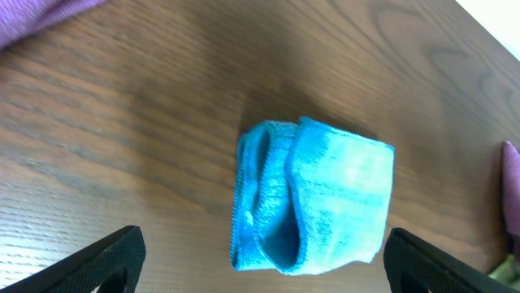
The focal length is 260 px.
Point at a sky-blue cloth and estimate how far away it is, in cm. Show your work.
Position in the image: (313, 187)
Edges: (306, 273), (318, 122)
Apparent size = √((318 − 306)² + (273 − 122)²) = 151 px
Real size ≈ 10.4 cm
Depth = focal length × real size ÷ apparent size = 260 × 10.4 ÷ 151 = 17.9 cm
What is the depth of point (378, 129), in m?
0.294
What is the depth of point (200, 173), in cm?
20.2
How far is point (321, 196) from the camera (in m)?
0.201
